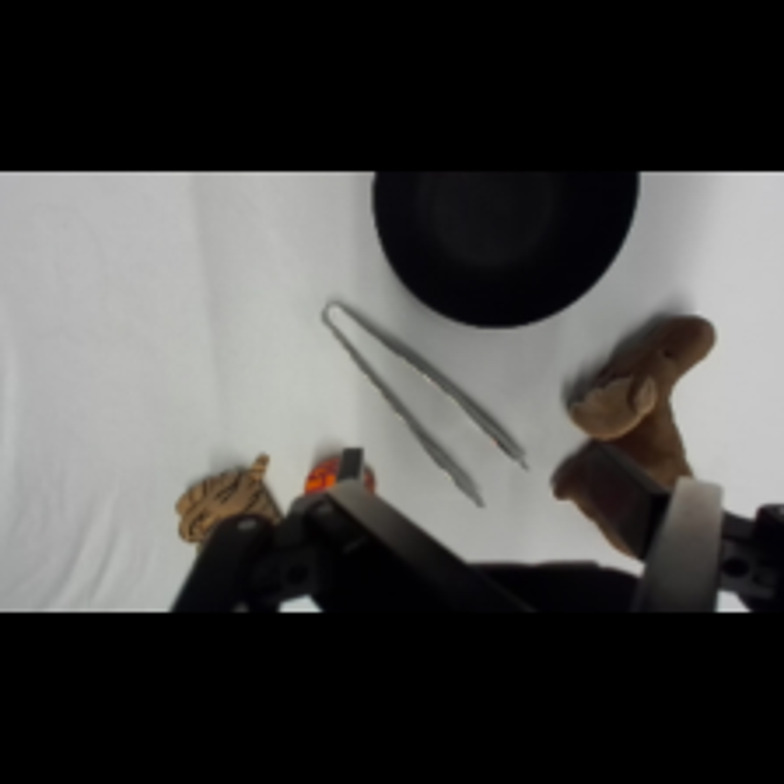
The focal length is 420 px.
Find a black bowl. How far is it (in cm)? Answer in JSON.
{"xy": [481, 250], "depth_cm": 35.1}
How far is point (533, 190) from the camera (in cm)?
33.5
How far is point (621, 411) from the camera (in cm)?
33.8
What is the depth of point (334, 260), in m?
0.363
